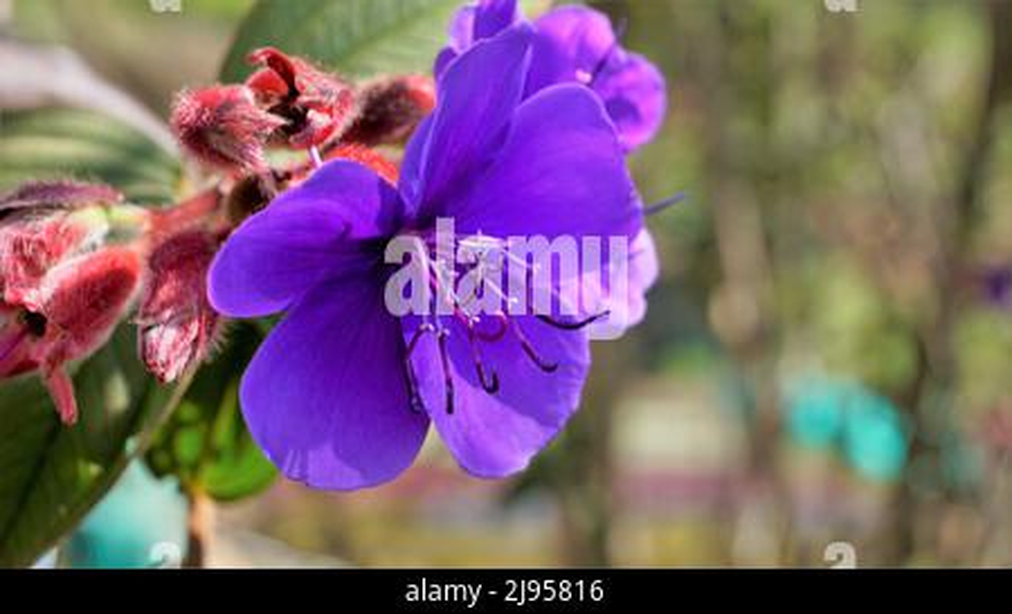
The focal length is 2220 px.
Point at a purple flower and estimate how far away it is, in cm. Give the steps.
Location: (417, 363)
Opposite edges: (286, 471), (574, 88)
Size in the image = √((574 - 286)² + (471 - 88)²) = 479 px
Real size ≈ 7.8 cm
Depth = focal length · real size / size in the image = 2220 · 7.8 / 479 = 36.2 cm
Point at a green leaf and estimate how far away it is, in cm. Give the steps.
Location: (214, 430)
Opposite edges: (205, 493), (237, 324)
Size in the image = √((237 - 205)² + (493 - 324)²) = 172 px
Real size ≈ 3.4 cm
Depth = focal length · real size / size in the image = 2220 · 3.4 / 172 = 43.9 cm
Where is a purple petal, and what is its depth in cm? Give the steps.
Location: (333, 390)
Opposite edges: (331, 282), (338, 489)
Size in the image = √((338 - 331)² + (489 - 282)²) = 207 px
Real size ≈ 3.3 cm
Depth = focal length · real size / size in the image = 2220 · 3.3 / 207 = 35.4 cm
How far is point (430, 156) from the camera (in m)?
0.361
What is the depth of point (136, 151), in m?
0.440
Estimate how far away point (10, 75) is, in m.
0.470
